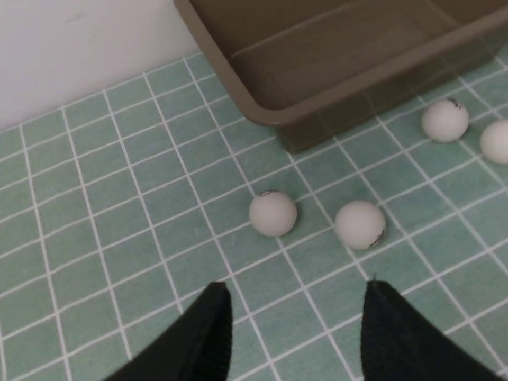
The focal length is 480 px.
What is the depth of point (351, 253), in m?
0.401
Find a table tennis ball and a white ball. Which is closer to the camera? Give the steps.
Table tennis ball: at (445, 120), depth ≈ 43.9 cm
White ball: at (360, 220), depth ≈ 38.8 cm
Compare the depths: 38.8 < 43.9
Closer: white ball
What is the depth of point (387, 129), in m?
0.486
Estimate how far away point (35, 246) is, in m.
0.426
